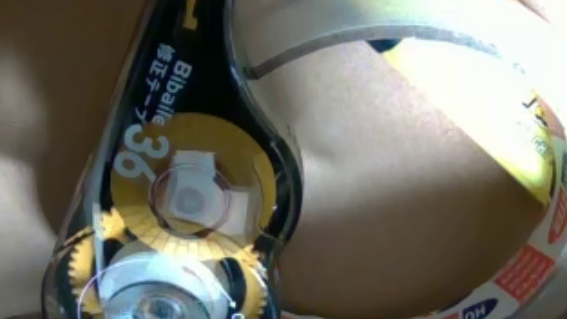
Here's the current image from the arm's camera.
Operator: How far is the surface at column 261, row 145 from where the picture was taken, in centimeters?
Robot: 9.9 centimeters
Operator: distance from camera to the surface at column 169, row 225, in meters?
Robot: 0.099 meters
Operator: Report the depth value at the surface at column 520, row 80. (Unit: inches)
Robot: 4.5 inches
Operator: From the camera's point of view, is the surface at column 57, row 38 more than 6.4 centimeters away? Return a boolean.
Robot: True
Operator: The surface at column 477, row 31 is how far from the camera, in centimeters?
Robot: 10.7 centimeters
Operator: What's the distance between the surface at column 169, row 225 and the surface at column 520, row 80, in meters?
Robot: 0.070 meters
